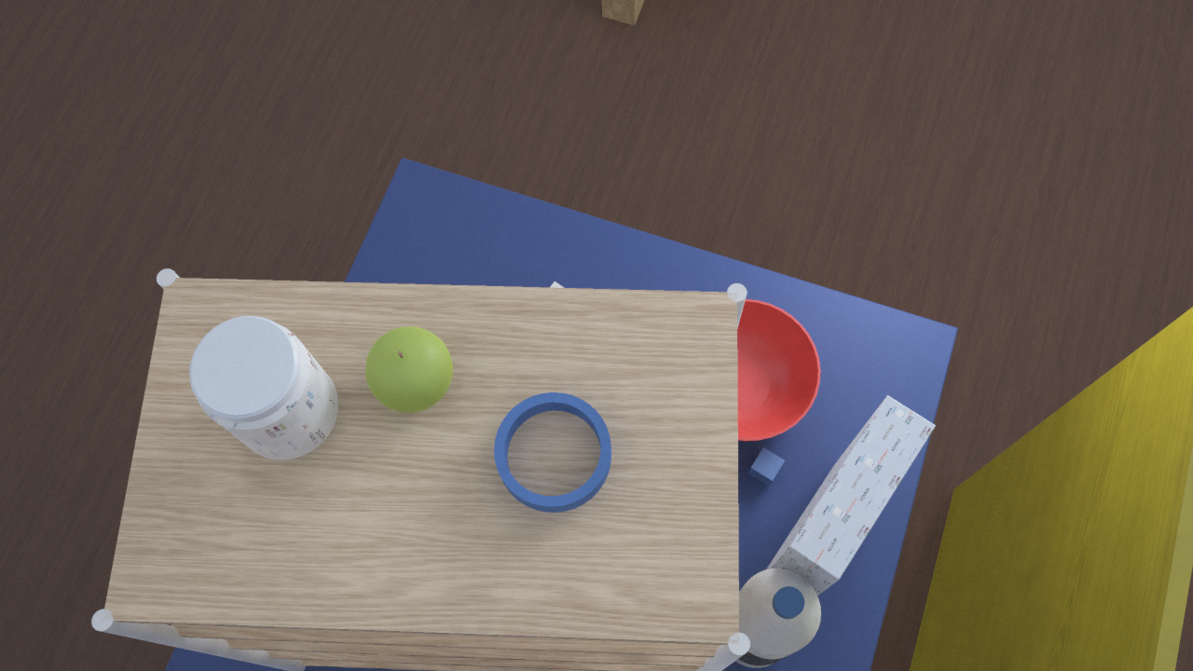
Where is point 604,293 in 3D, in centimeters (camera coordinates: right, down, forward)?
(0.7, -3.6, 94.3)

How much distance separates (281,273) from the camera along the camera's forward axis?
2401mm

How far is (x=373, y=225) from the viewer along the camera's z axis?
1.586 m

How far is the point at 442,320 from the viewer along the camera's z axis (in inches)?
36.94

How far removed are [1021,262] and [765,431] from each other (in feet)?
3.923

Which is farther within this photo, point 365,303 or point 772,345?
point 772,345

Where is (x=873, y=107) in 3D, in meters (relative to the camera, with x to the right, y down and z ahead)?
(0.628, -0.516, 2.508)

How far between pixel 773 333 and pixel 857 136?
114.8 centimetres

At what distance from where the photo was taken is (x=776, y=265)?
2380mm

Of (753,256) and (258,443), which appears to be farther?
(753,256)

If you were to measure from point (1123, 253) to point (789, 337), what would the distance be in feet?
4.156

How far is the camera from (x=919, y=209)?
7.933 ft

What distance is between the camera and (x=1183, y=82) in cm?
251.2

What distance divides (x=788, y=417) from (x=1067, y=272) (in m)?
1.216

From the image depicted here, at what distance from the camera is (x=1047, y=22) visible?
2.575 meters

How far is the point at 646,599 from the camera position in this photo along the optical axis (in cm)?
85.5
